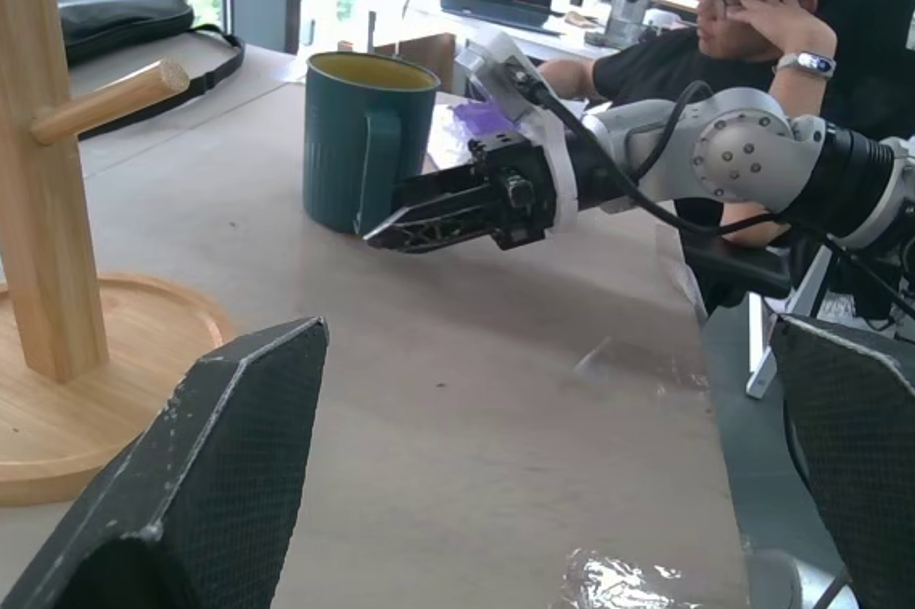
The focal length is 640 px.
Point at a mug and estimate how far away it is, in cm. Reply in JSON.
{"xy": [364, 138], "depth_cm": 35.5}
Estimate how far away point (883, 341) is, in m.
0.08
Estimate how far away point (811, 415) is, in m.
0.09
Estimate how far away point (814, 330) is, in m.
0.09
